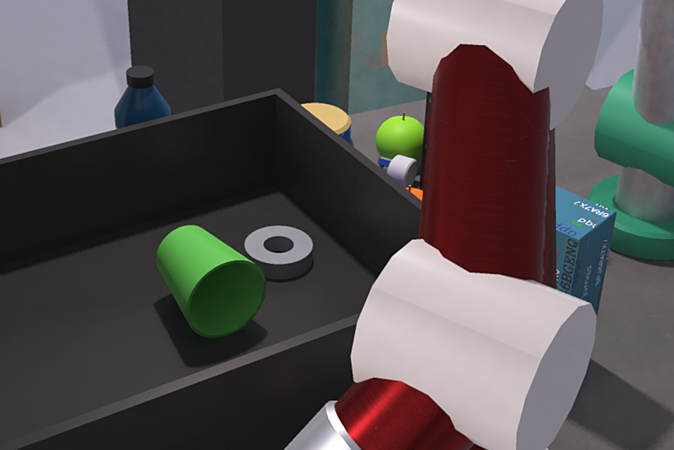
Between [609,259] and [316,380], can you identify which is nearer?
[316,380]

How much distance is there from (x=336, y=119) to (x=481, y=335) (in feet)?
3.046

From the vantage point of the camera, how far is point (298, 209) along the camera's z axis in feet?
4.501

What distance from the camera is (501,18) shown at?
0.657 metres

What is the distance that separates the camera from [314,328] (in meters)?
1.192

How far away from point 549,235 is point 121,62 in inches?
106.78

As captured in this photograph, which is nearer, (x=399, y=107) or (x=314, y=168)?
(x=314, y=168)

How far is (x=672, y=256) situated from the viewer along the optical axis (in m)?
1.311

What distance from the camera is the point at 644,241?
130.1 cm

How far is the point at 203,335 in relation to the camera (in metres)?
1.161

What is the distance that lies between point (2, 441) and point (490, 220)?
59.4cm

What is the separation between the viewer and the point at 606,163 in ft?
4.883

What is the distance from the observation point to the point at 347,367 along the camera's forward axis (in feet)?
3.383

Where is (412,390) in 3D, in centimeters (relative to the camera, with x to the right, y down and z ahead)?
(3.7, 8.1, 59.6)

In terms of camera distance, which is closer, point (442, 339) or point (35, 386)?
point (442, 339)

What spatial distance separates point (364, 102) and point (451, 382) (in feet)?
7.344

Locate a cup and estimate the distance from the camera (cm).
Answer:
(219, 290), 121.3 cm

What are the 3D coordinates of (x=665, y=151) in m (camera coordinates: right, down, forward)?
(0.337, -0.075, 1.251)
